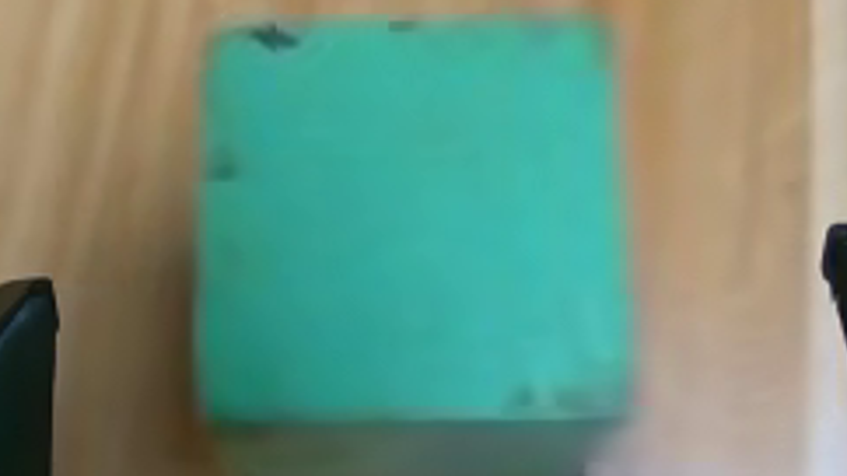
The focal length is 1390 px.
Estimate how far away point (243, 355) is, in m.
0.133
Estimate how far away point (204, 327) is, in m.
0.134
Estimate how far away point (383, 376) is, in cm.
13.1
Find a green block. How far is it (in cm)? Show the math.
Position in the image: (411, 323)
Opposite edges: (201, 253), (624, 253)
Apparent size = 624 - 201 = 423 px
Physical size ≈ 4.1 cm
Depth = focal length × physical size / apparent size = 1390 × 4.1 / 423 = 13.5 cm
